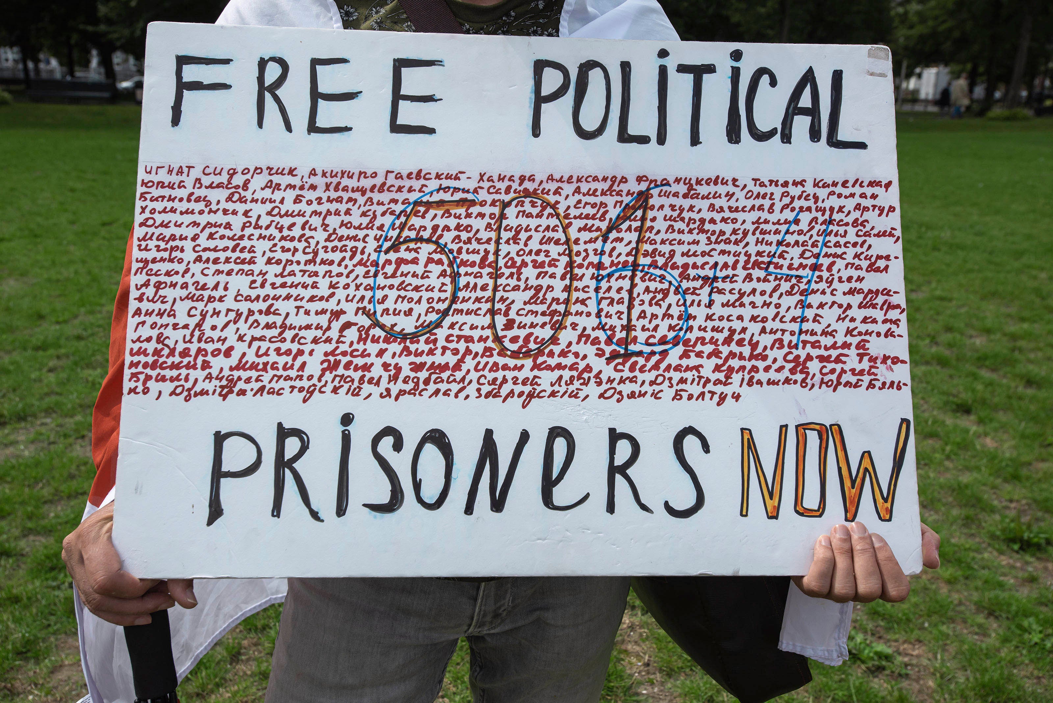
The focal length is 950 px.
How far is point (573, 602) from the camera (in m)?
0.810
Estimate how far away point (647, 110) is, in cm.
74.3
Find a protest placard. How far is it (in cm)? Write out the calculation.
Pixel: (512, 307)
Endpoints: (133, 307), (904, 307)
Apparent size = 904 - 133 = 771 px
Physical size ≈ 59.0 cm
Depth = focal length × physical size / apparent size = 950 × 59.0 / 771 = 72.7 cm
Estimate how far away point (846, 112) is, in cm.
75.2
